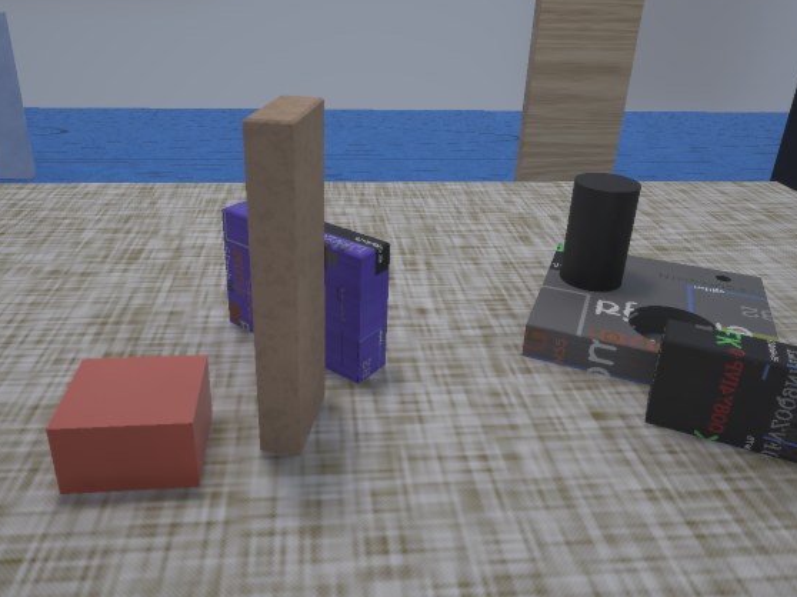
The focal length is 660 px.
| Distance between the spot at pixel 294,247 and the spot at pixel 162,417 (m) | 0.06 m |
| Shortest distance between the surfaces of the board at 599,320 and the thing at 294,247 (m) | 0.08 m |
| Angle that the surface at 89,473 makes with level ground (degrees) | 90° |
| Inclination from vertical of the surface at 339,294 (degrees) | 0° |
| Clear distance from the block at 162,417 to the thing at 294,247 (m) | 0.02 m |
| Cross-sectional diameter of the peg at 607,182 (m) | 0.03 m |
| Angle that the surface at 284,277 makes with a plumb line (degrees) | 0° |
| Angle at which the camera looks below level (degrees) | 28° |
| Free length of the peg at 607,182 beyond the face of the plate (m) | 0.05 m |
